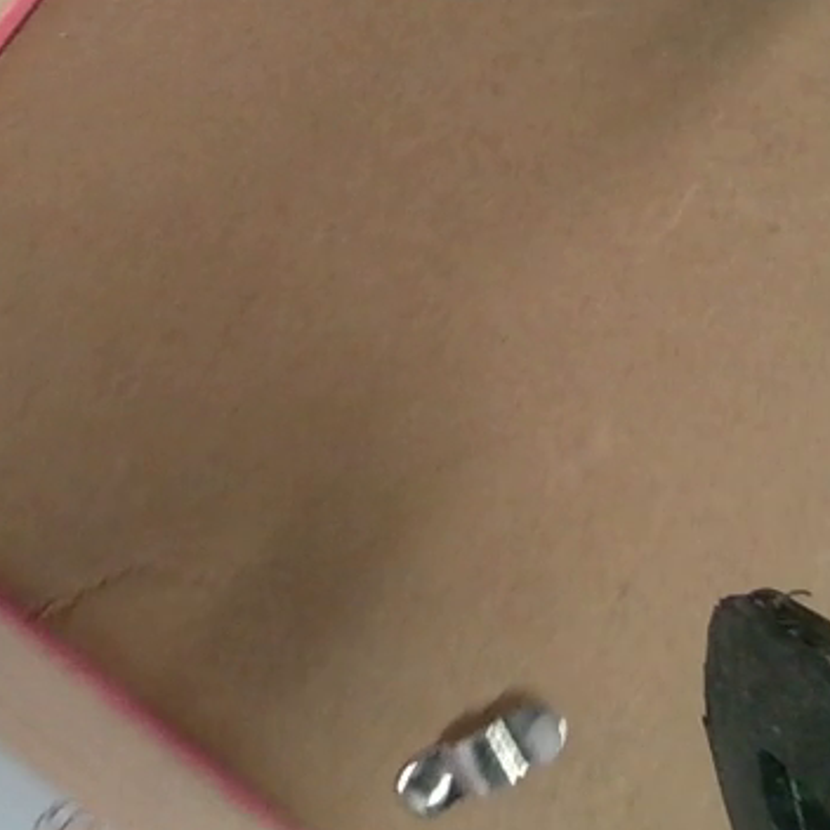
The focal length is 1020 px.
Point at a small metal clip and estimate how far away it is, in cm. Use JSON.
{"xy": [486, 755], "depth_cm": 13.6}
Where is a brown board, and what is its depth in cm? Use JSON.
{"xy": [571, 232], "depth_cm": 14.6}
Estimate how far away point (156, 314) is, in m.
0.149
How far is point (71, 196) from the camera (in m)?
0.153
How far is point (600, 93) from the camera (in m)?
0.148
